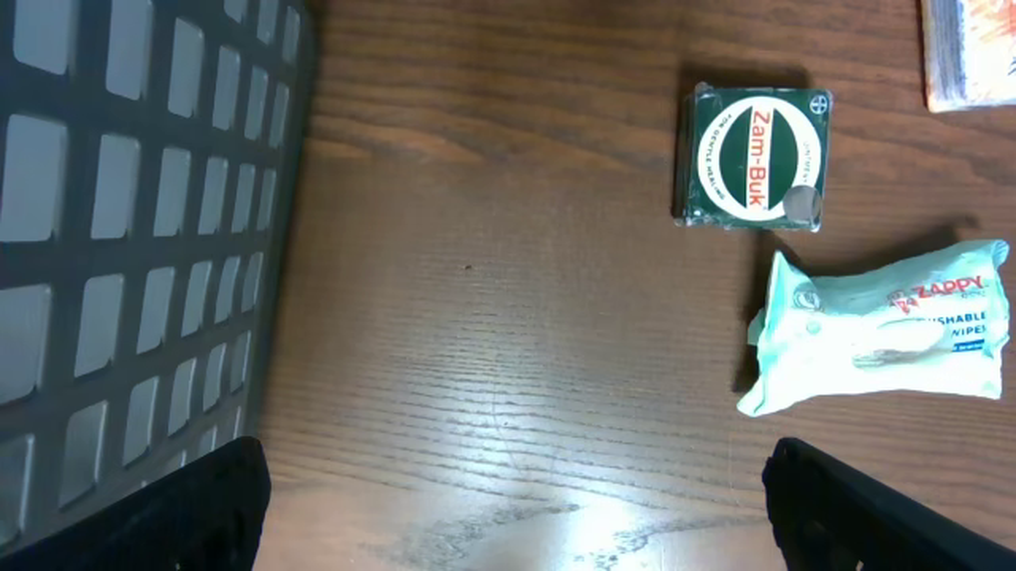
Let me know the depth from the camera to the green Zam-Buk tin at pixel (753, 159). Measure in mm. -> 232 millimeters
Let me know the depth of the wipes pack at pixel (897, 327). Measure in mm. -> 224 millimeters
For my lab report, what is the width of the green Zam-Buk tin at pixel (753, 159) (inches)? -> 2.5 inches
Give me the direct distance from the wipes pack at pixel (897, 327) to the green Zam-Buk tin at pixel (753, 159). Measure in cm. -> 9.7 centimeters
